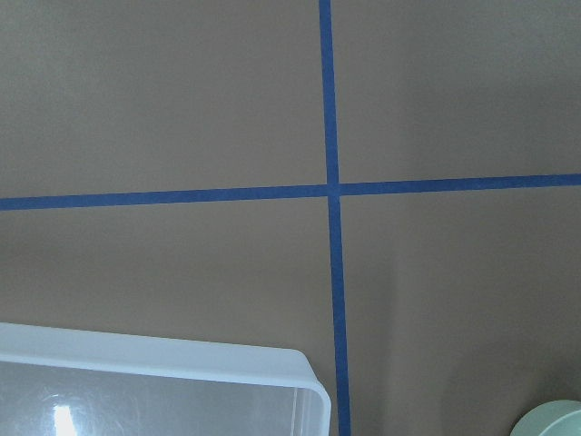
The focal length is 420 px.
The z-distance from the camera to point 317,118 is 35.1 centimeters.
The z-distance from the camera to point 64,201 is 34.8 centimeters.
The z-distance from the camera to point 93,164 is 34.9 centimeters.
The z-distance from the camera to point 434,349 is 34.5 centimeters.
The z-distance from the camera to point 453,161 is 35.0 centimeters.
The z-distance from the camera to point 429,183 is 34.9 centimeters.
